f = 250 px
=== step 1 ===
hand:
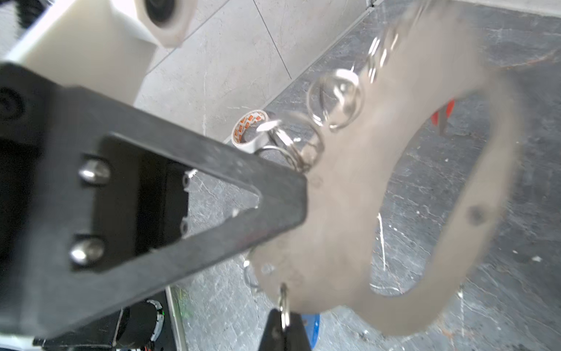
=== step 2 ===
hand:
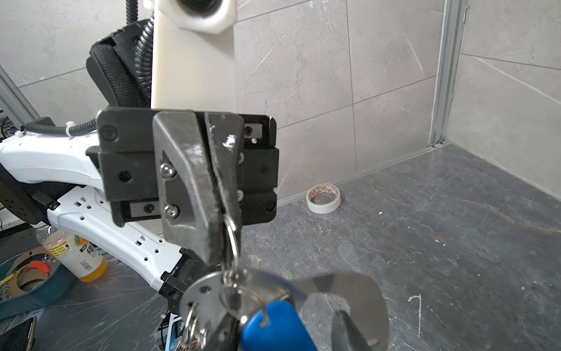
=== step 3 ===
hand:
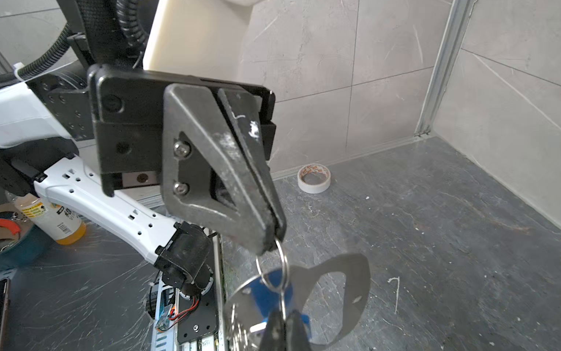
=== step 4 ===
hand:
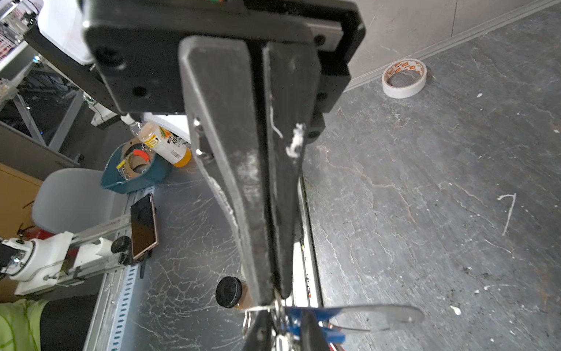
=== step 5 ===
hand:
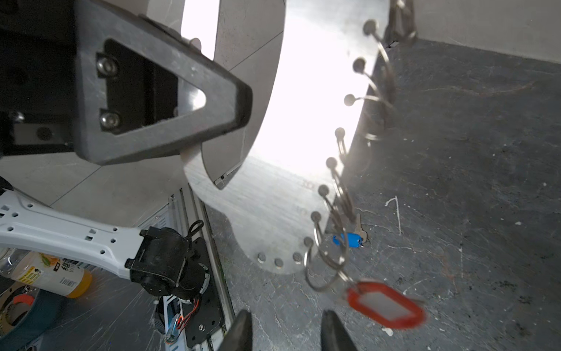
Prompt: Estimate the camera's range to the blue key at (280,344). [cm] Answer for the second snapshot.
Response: 8

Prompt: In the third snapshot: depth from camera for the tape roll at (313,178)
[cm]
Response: 69

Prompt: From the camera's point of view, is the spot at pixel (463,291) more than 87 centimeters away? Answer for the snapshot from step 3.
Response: No

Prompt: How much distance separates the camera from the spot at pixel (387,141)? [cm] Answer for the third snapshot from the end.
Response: 85

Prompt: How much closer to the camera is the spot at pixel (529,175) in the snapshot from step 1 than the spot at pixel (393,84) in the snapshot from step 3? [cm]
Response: 46

